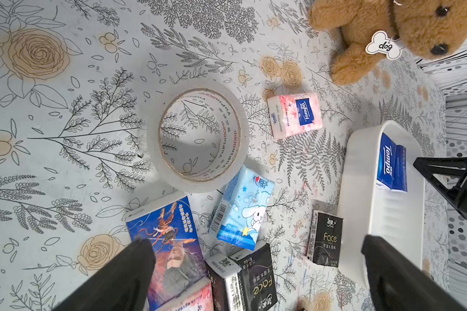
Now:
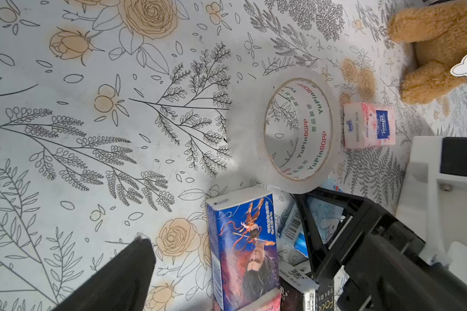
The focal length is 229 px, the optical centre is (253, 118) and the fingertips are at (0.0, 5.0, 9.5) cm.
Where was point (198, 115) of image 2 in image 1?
[106, 138]
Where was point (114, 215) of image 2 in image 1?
[28, 244]
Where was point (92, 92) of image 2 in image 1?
out of view
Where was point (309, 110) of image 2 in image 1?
[221, 113]
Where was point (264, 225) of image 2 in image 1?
[180, 226]
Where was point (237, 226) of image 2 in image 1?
[150, 231]
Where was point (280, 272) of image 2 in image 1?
[210, 264]
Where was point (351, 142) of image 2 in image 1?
[277, 133]
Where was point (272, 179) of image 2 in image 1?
[182, 183]
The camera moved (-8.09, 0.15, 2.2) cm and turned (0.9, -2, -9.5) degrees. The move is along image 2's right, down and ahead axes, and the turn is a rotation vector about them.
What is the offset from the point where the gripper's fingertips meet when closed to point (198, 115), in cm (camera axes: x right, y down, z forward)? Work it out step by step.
In image 1: (106, 138)
Lens distortion: small
With the camera's turn undone = (106, 138) rotated by (-0.9, 2, 9.5) degrees = (115, 118)
Shift in x = 115 − 198 = -83 px
Pixels from centre = 115 − 253 = -138 px
Depth = (focal length × move right − pixels from centre × move ahead) / shift = (229 × (-8.09) − (-138) × 2.2) / (-83) = (-1852.61 − (-303.6)) / (-83) = -1549.01 / (-83) = 18.7 cm
Right of the camera = (x − centre x) × depth / focal length = (198 − 253) × 18.7 / 229 = -4.5 cm
Down from the camera = (y − centre y) × depth / focal length = (115 − 118) × 18.7 / 229 = -0.2 cm
From the fingertips = (right, down, depth) − fingertips = (-4.5, -0.2, 18.7) − (0.0, 5.0, 9.5) = (-4.5, -5.2, 9.2) cm
If I closed now, would that point be between the fingertips? no
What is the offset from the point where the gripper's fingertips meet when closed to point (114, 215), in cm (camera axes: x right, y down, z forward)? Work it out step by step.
In image 1: (28, 244)
Lens distortion: small
With the camera's turn undone = (28, 244) rotated by (-0.9, 2, 9.5) degrees = (24, 207)
Shift in x = 24 − 114 = -90 px
Pixels from centre = 24 − 253 = -229 px
Depth = (focal length × move right − pixels from centre × move ahead) / shift = (229 × (-8.09) − (-229) × 2.2) / (-90) = (-1852.61 − (-503.8)) / (-90) = -1348.81 / (-90) = 15.0 cm
Right of the camera ≈ -9.2 cm
Down from the camera ≈ 6.0 cm
From the fingertips = (right, down, depth) − fingertips = (-9.2, 6.0, 15.0) − (0.0, 5.0, 9.5) = (-9.2, 1.0, 5.5) cm
If I closed now, would that point be between the fingertips? no
